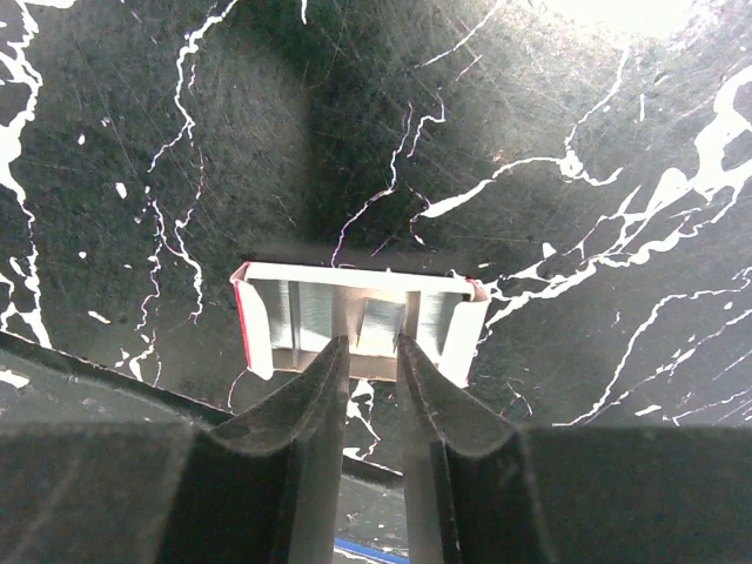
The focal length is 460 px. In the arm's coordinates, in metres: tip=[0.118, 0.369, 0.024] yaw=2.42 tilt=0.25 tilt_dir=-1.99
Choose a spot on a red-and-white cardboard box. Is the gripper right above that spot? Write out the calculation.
Red-and-white cardboard box: pixel (294, 306)
Where the gripper would land: (373, 338)
Gap right in the image ≈ -0.023 m
Gap up in the image ≈ 0.016 m
Image right, in the arm's axes = (cos(yaw), sin(yaw)) = (cos(2.42), sin(2.42)) = (-0.751, 0.661)
Image up, in the arm's axes = (-sin(yaw), cos(yaw)) = (-0.661, -0.751)
Move = gap right · image right + gap up · image up = -0.023 · (-0.751, 0.661) + 0.016 · (-0.661, -0.751) = (0.007, -0.027) m
Goal = tip + move = (0.118, 0.369) + (0.007, -0.027) = (0.125, 0.342) m
Distance to move = √(0.007² + (-0.027)²) = 0.028 m
Lined up (within 0.02 m)? 0.028 ≥ 0.02, so no
